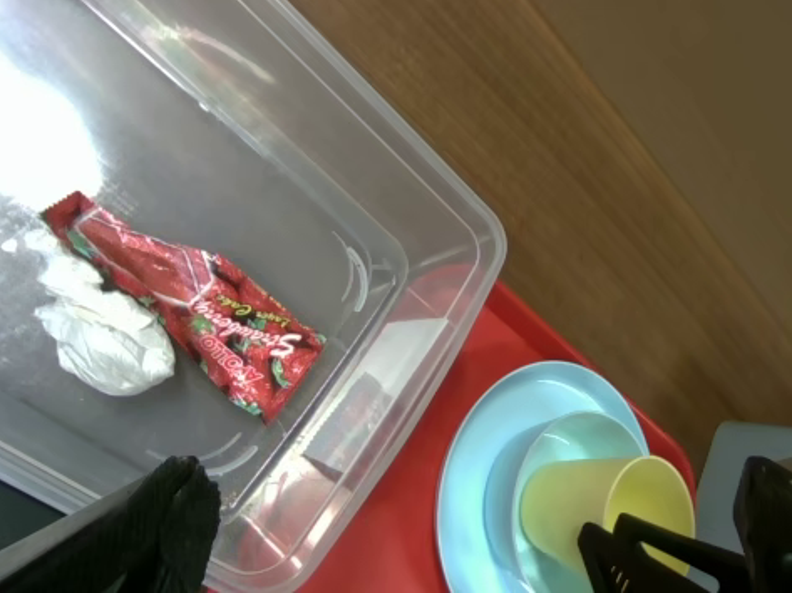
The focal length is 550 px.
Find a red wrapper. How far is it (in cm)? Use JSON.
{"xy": [231, 325], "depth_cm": 27.0}
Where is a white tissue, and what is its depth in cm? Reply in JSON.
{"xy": [116, 350], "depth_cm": 22.4}
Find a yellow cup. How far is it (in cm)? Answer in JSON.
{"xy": [585, 491], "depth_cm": 29.0}
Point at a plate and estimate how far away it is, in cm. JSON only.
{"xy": [551, 389], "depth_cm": 38.5}
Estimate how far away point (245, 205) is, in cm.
29.7
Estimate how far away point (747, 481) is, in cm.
9.2
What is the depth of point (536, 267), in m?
0.411
